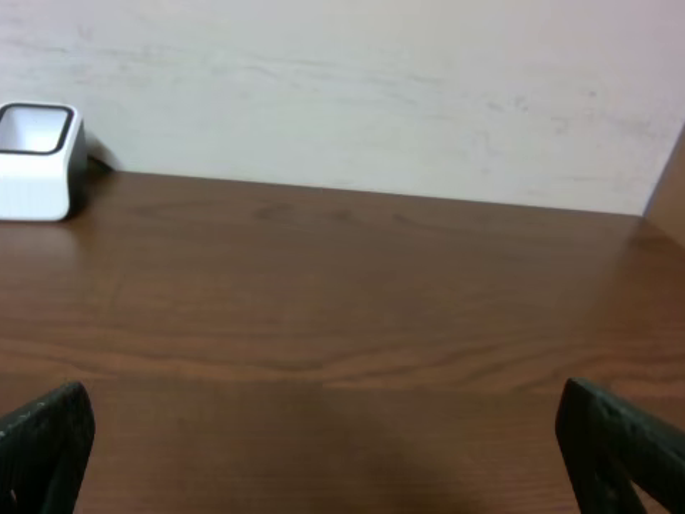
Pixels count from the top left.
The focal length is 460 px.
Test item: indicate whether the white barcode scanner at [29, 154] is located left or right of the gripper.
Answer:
Left.
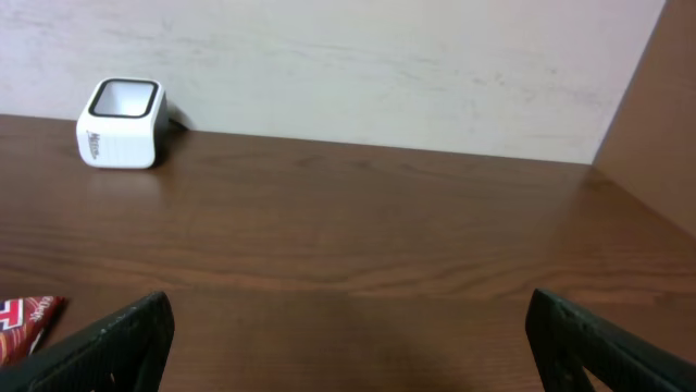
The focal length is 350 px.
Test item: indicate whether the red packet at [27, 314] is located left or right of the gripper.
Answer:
Left.
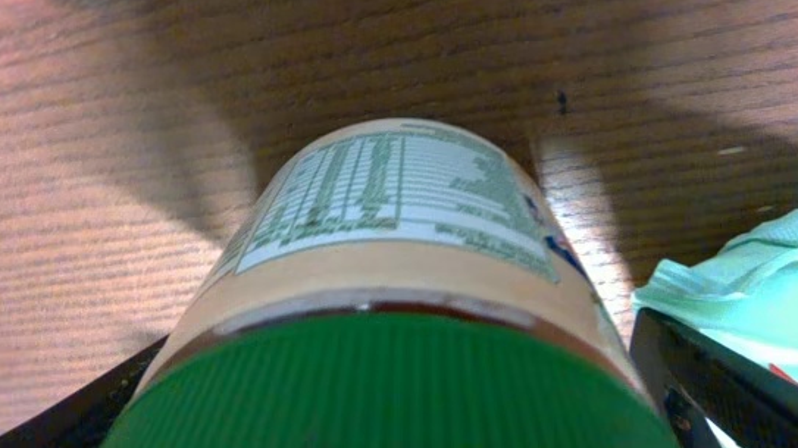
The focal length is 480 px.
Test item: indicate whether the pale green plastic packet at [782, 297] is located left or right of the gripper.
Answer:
Right.
